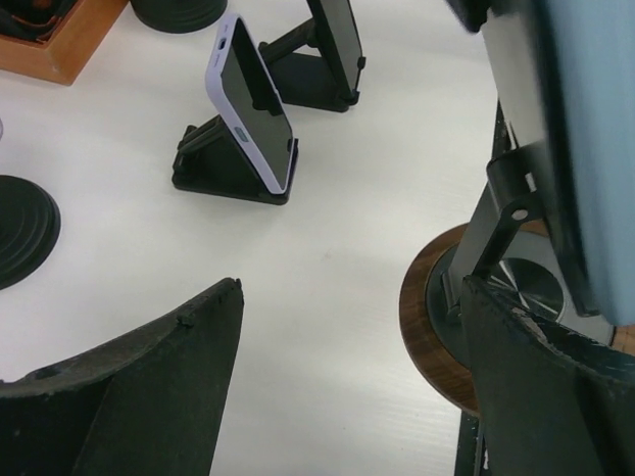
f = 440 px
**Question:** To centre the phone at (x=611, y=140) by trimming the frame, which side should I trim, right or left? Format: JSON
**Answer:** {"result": "left"}

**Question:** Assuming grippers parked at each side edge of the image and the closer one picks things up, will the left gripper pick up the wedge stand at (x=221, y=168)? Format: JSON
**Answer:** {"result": "yes"}

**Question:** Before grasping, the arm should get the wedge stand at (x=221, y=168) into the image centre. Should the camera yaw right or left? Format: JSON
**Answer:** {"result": "left"}

